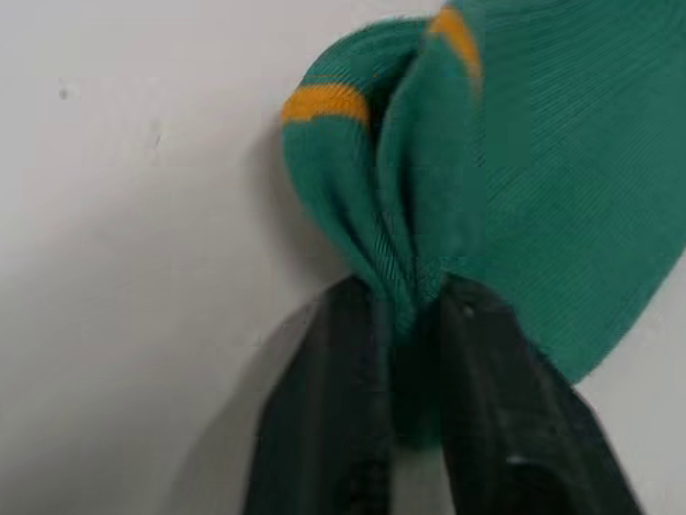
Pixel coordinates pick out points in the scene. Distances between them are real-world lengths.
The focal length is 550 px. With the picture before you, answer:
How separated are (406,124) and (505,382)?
0.04 metres

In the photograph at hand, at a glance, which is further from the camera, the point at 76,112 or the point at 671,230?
the point at 671,230

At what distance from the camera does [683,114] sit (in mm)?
157

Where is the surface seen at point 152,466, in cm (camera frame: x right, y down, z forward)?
(-2.9, 3.2, 8.5)

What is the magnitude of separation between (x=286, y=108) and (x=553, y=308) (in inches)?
2.69

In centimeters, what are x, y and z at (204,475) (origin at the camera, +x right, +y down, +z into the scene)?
(-2.2, 3.4, 8.7)

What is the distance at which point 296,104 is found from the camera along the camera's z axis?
3.44 inches

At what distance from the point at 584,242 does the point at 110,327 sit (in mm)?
100

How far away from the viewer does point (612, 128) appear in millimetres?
138

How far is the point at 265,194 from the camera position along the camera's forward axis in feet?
0.33

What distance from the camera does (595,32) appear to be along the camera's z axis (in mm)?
139

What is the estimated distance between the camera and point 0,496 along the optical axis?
77 mm

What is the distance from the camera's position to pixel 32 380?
8.2 cm

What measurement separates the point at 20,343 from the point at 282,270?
4.3 centimetres

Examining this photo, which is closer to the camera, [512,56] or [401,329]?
[401,329]

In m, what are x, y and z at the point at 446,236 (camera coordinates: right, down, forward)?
(0.018, -0.004, 0.093)

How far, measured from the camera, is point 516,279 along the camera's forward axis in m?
0.11

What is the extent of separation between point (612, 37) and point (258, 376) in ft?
0.42

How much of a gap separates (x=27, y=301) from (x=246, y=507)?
1.93 inches

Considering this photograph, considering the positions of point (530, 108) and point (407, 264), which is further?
point (530, 108)

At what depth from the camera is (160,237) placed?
0.308 feet
